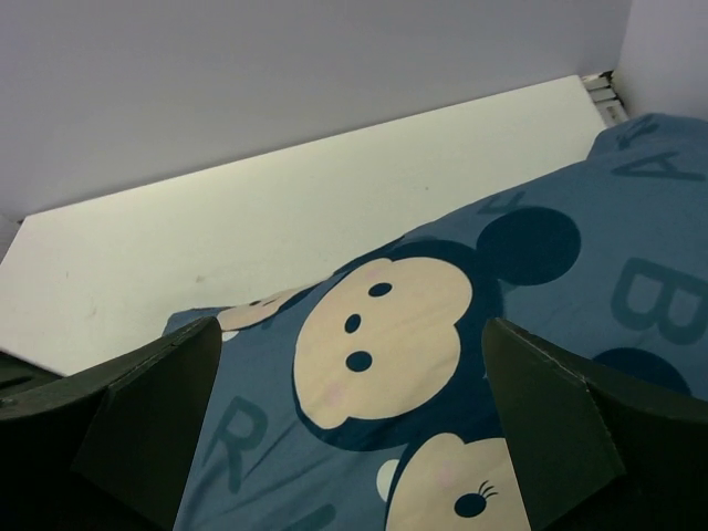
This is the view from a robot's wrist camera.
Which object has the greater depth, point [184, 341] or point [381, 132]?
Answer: Point [381, 132].
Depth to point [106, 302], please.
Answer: About 68.7 cm.
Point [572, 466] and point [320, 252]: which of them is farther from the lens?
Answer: Point [320, 252].
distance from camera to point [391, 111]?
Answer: About 70.7 cm.
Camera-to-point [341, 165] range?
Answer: About 69.6 cm.
